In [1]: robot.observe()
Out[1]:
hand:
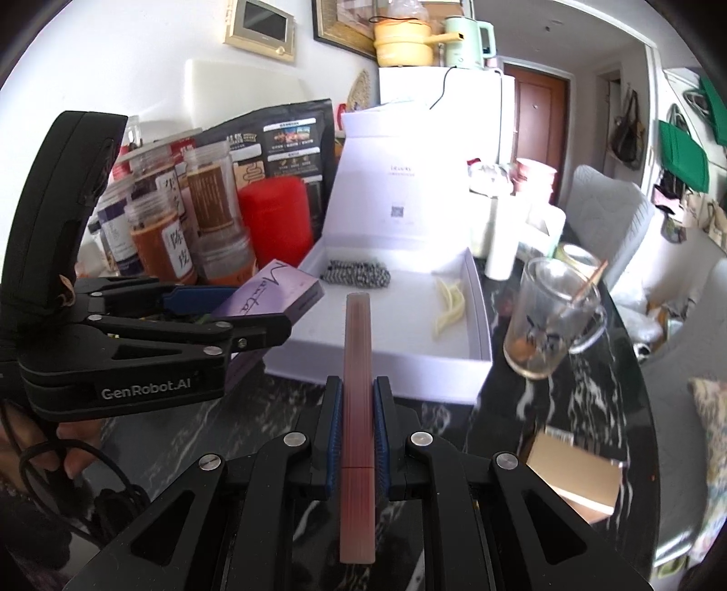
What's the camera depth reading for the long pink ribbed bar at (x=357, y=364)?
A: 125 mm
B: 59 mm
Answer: A: 125 mm
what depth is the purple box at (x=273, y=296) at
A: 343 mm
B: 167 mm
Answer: B: 167 mm
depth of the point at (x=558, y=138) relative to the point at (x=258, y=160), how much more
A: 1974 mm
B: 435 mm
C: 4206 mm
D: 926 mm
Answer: A: 1974 mm
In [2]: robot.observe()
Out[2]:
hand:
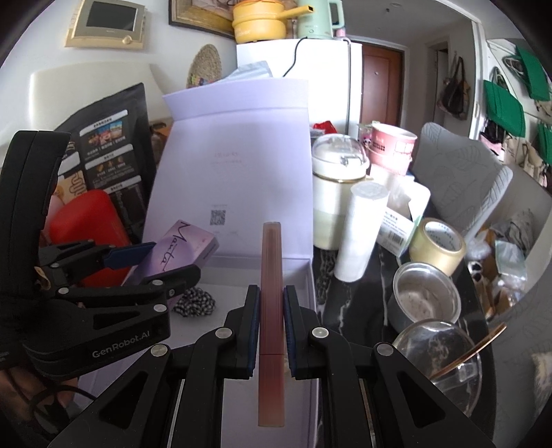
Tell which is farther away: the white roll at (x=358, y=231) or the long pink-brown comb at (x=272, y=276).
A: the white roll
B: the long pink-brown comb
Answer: A: the white roll
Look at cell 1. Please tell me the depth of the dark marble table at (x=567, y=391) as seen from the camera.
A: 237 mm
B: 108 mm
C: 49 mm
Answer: A: 237 mm
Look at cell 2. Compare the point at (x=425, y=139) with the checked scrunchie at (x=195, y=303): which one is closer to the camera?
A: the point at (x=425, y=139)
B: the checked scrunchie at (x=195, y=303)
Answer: B: the checked scrunchie at (x=195, y=303)
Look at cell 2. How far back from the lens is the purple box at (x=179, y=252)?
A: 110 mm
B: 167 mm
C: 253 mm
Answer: B: 167 mm
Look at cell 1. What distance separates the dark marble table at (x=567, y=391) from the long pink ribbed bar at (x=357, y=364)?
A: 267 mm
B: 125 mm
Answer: A: 267 mm
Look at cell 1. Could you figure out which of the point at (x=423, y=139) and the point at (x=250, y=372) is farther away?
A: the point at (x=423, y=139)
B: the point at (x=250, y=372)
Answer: A: the point at (x=423, y=139)
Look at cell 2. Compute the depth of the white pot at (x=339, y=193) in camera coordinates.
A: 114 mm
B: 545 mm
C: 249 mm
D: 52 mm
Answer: C: 249 mm
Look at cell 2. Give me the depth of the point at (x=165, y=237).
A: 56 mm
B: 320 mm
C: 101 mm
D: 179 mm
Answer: D: 179 mm
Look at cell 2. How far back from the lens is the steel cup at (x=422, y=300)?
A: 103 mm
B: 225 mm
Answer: B: 225 mm
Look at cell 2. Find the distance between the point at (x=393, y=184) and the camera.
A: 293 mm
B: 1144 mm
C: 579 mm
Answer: A: 293 mm
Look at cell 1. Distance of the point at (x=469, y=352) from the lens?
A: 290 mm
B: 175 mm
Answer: A: 290 mm
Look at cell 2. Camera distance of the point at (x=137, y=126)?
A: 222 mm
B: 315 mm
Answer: A: 222 mm
